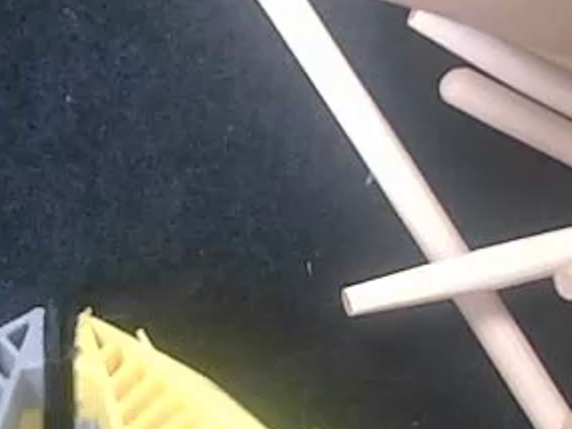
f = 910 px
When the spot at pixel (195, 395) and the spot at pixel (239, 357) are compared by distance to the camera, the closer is the spot at pixel (195, 395).
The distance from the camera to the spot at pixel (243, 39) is 137 mm.
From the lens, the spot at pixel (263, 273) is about 137 mm away.
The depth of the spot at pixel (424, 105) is 141 mm.
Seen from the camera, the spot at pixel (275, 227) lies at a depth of 137 mm.
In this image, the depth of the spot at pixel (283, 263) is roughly 137 mm.
